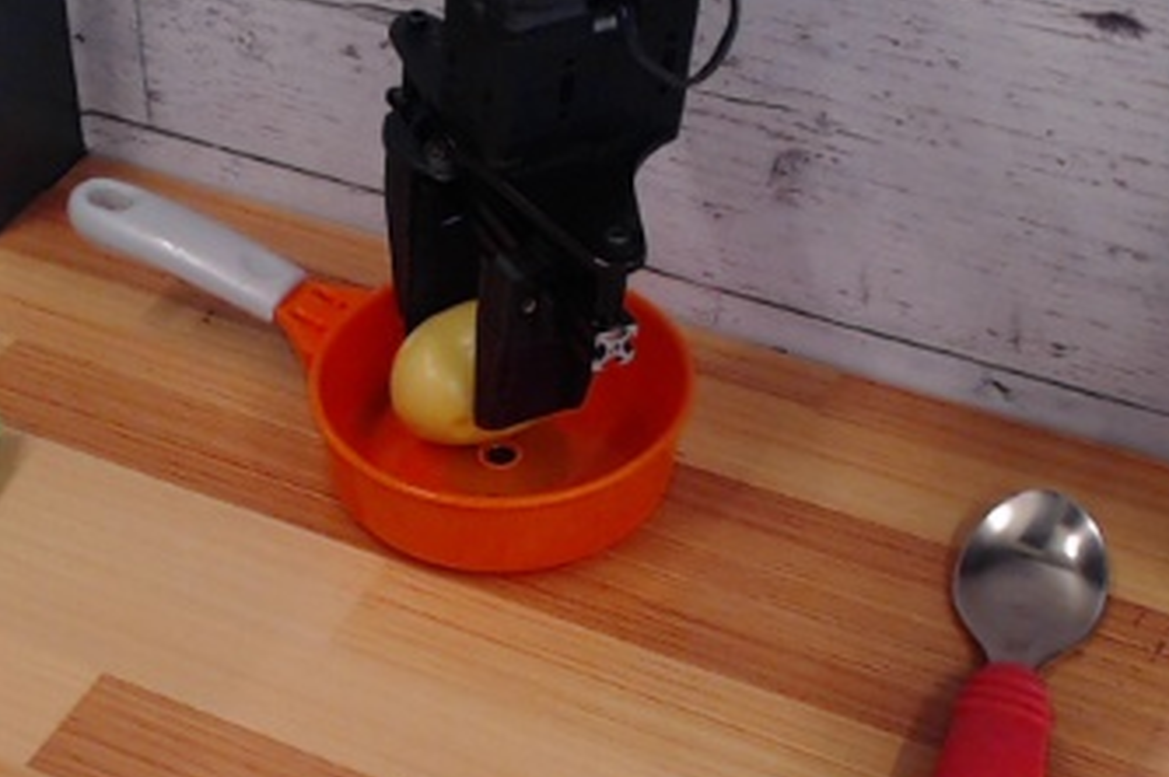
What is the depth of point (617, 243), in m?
0.430
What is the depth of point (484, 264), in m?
0.512
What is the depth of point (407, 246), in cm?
49.7
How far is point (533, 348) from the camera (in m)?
0.458
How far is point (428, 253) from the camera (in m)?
0.502
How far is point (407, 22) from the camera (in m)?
0.488
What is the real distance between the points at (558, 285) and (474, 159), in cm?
3.3
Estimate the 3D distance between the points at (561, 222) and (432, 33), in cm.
7.7
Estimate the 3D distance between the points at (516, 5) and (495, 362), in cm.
8.2
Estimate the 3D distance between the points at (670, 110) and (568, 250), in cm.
4.0
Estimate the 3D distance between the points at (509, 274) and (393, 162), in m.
0.057
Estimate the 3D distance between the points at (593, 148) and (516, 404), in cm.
5.8
